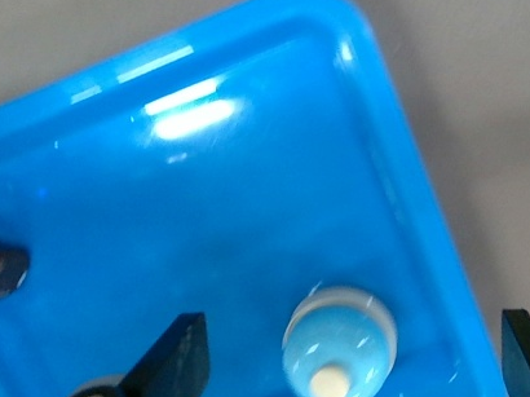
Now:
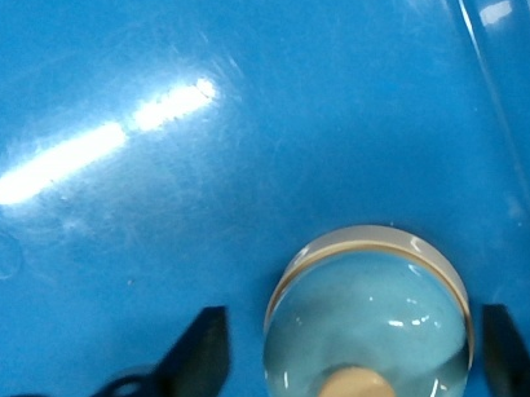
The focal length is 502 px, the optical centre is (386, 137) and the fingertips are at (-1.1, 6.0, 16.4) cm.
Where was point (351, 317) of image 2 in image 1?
[330, 340]
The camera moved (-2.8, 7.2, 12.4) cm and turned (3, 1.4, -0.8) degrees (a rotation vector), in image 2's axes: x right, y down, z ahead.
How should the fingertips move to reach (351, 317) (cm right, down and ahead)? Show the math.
In image 1: (330, 340)
Lens distortion: small
Without the rotation = (330, 340) rotated by (-3, -1.4, 0.8) degrees = (313, 371)
Disparity in y = 371 - 317 = 54 px
Pixels from centre = 371 - 137 = 234 px
Depth = (focal length * move down - pixels from centre * move ahead) / disparity = (502 * 7.2 - 234 * 12.4) / 54 = (3614.4 - 2901.6) / 54 = 712.8 / 54 = 13.2 cm
Right of the camera = (x - centre x) * depth / focal length = (351 - 386) * 13.2 / 502 = -0.9 cm
Down from the camera = (y - centre y) * depth / focal length = (317 - 137) * 13.2 / 502 = 4.7 cm
Offset = (right, down, depth) - fingertips = (-0.9, 4.7, 13.2) - (-1.1, 6.0, 16.4) = (0.2, -1.3, -3.2) cm
Would the fingertips close on that exact spot? maybe
